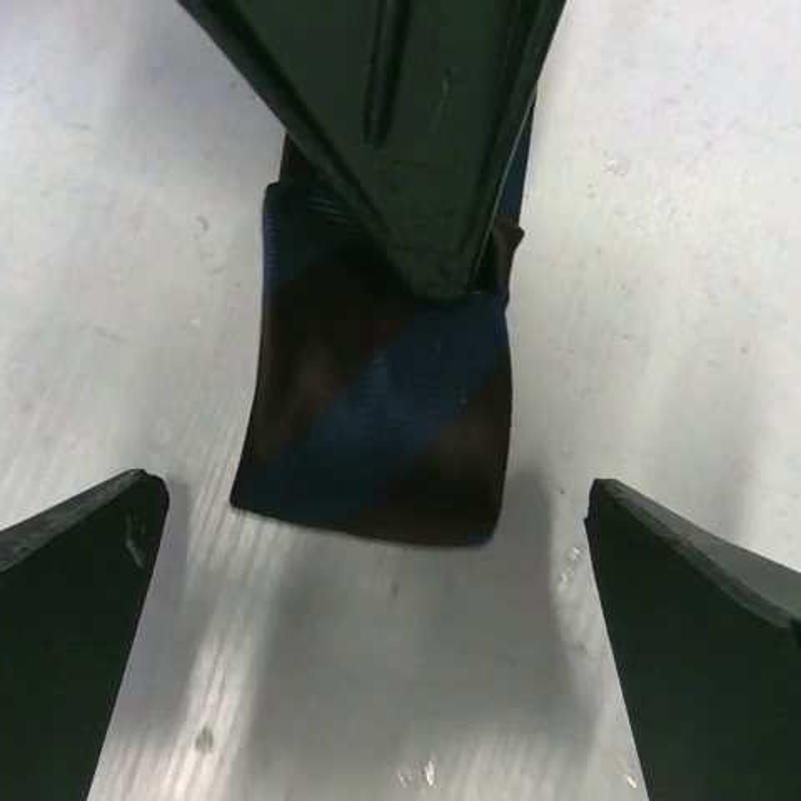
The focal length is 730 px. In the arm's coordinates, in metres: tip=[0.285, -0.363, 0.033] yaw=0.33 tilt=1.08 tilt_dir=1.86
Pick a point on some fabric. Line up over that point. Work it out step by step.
Fabric: pixel (372, 463)
Spot straight below the gripper: (371, 491)
Error right in the image ≈ -0.001 m
Error up in the image ≈ 0.003 m
Image right, in the arm's axes = (cos(yaw), sin(yaw)) = (cos(0.33), sin(0.33)) = (0.946, 0.324)
Image up, in the arm's axes = (-sin(yaw), cos(yaw)) = (-0.324, 0.946)
Move = error right × image right + error up × image up = -0.001 × (0.946, 0.324) + 0.003 × (-0.324, 0.946) = (-0.002, 0.003) m
Target = tip + move = (0.285, -0.363) + (-0.002, 0.003) = (0.283, -0.360) m
Length of the move = √((-0.002)² + 0.003²) = 0.004 m
Already lined up (within 0.02 m)? 0.004 < 0.02, so yes
